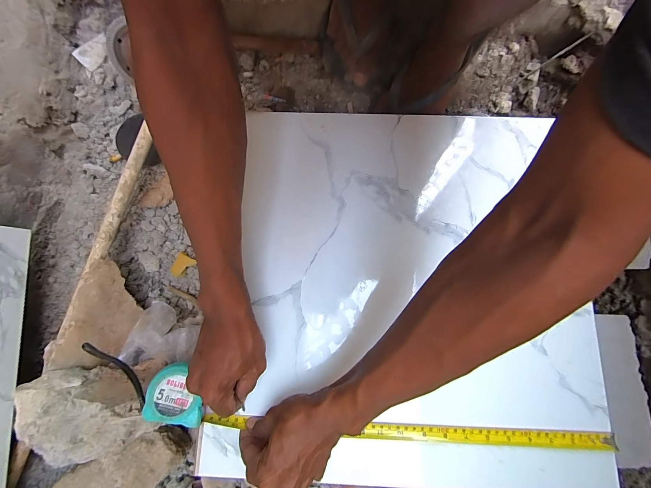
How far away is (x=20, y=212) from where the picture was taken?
1.322 ft

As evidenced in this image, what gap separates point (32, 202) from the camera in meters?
0.418

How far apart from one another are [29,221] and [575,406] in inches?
30.90

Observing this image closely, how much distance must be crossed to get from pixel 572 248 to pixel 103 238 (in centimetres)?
52.4

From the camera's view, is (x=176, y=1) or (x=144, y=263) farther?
(x=144, y=263)

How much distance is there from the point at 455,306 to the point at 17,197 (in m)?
0.574

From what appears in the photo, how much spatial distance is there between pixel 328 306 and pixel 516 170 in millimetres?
340

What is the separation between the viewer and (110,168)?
0.486m

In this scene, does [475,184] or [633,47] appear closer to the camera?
[633,47]

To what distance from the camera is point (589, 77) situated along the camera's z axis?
134 mm

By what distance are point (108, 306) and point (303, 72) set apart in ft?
1.706

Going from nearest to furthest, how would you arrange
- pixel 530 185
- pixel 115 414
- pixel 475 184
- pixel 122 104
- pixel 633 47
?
pixel 633 47, pixel 530 185, pixel 115 414, pixel 475 184, pixel 122 104

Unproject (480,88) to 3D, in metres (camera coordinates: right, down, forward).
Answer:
(0.282, -0.283, 0.510)

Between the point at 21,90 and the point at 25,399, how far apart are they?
1.381 feet

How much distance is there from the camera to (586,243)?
0.460 ft

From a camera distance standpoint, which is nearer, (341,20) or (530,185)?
(530,185)

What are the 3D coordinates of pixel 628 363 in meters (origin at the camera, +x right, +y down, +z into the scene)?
(0.435, 0.172, 0.403)

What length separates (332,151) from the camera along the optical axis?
42.6cm

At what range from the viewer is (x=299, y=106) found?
0.531 metres

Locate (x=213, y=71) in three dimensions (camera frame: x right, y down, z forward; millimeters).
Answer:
(-91, -140, 228)

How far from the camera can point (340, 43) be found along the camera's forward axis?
18.26 inches

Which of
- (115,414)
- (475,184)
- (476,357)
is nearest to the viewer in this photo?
(476,357)

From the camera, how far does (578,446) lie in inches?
13.11
